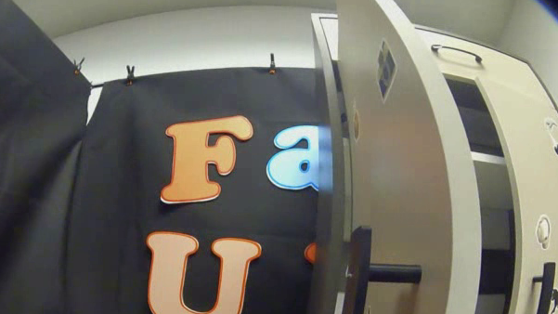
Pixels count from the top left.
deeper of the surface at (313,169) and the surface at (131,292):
the surface at (313,169)
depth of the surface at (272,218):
77.0 centimeters
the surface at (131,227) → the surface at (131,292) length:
21.0 centimeters
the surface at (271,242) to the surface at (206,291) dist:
22.1 centimeters
